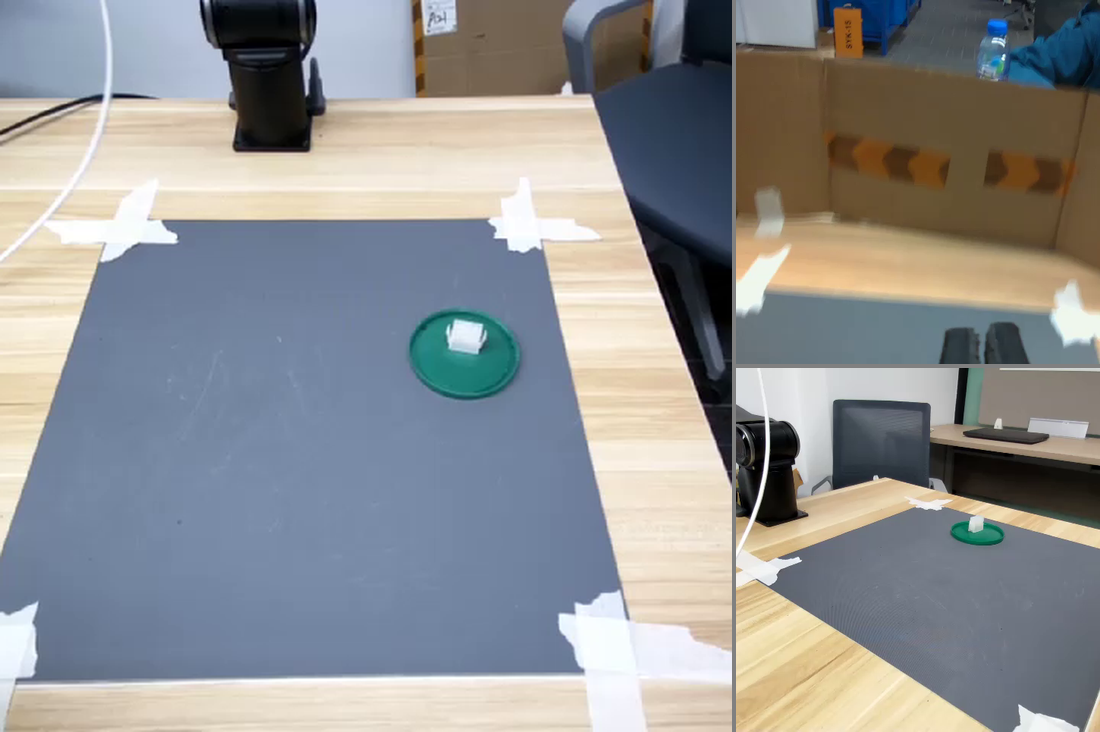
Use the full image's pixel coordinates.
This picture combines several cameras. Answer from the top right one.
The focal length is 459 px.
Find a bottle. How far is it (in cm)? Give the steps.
Location: (993, 48)
Endpoints: (979, 46), (1008, 51)
Span in the image = √((1008 - 979)² + (51 - 46)²) = 29 px
Actual span ≈ 6.3 cm
Distance = focal length × actual span / span in the image = 459 × 6.3 / 29 = 99.7 cm
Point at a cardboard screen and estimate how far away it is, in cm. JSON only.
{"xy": [949, 173], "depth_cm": 59.6}
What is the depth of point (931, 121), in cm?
56.7
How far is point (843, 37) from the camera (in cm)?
338.4
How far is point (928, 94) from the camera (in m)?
0.555
